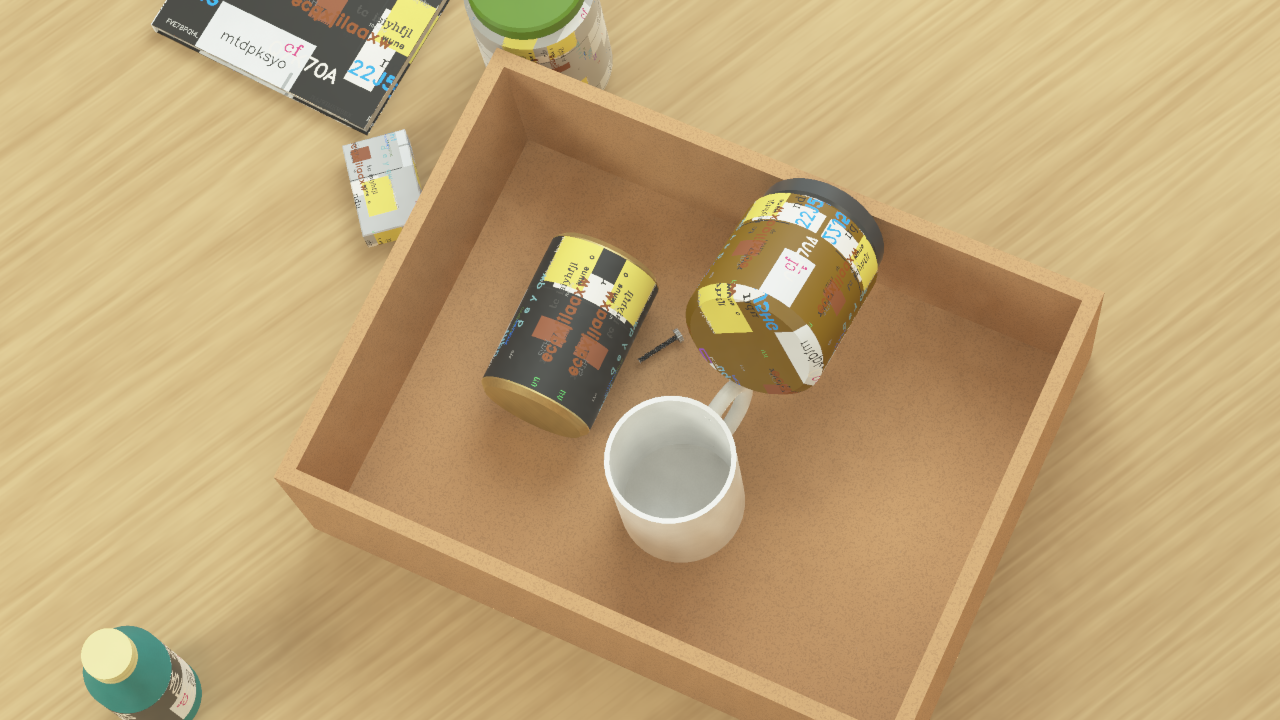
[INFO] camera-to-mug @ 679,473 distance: 1.7m
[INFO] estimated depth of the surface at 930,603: 1.7m
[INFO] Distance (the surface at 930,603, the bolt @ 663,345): 0.2m
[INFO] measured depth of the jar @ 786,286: 1.6m
